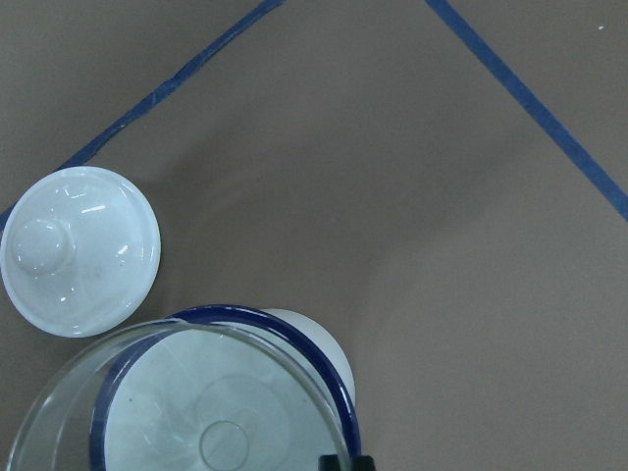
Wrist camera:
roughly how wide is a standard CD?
About 12 cm
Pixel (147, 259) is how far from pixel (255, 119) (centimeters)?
11.2 centimetres
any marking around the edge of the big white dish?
Yes, it has a dark blue band around its rim.
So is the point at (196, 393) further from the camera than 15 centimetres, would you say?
Yes
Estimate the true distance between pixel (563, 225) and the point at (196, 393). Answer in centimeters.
21.9 centimetres
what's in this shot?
A round white piece with a knob sits on a grey-brown surface with blue lines, next to a white dish with a blue rim that's seen partly through a clear, curved object.
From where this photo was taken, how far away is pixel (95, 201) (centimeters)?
28.0 centimetres
